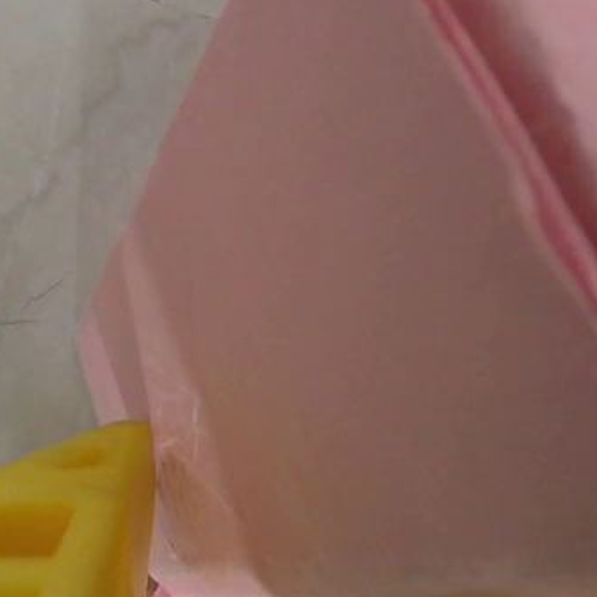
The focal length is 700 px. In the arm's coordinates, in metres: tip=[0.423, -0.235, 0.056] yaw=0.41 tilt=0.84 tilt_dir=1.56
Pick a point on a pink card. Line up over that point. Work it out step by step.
Pink card: at (449, 302)
Spot straight below the gripper: (229, 461)
Offset right in the image ≈ -0.006 m, after correcting for the viewing angle (in raw pixels, the point is right of the landing spot)
Offset up in the image ≈ 0.014 m
Image right, in the arm's axes = (cos(yaw), sin(yaw)) = (cos(0.41), sin(0.41)) = (0.917, 0.399)
Image up, in the arm's axes = (-sin(yaw), cos(yaw)) = (-0.399, 0.917)
Move = offset right * image right + offset up * image up = -0.006 * (0.917, 0.399) + 0.014 * (-0.399, 0.917) = (-0.011, 0.010) m
New position = tip + move = (0.423, -0.235) + (-0.011, 0.010) = (0.412, -0.225) m
Length of the move = sqrt((-0.011)^2 + 0.010^2) = 0.015 m
Lined up to begin with (within 0.02 m)? 0.015 < 0.02, so yes
